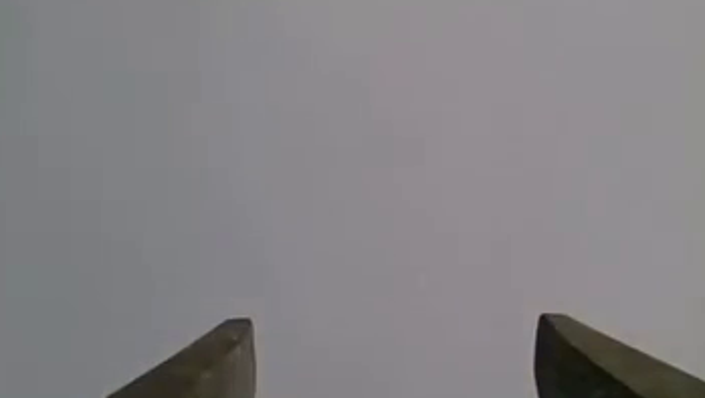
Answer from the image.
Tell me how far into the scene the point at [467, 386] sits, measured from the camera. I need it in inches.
9.7
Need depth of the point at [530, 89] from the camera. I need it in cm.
30.6
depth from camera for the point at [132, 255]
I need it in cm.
26.5
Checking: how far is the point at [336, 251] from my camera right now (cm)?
26.9
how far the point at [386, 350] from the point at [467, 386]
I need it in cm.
3.3
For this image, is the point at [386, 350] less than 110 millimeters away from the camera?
no
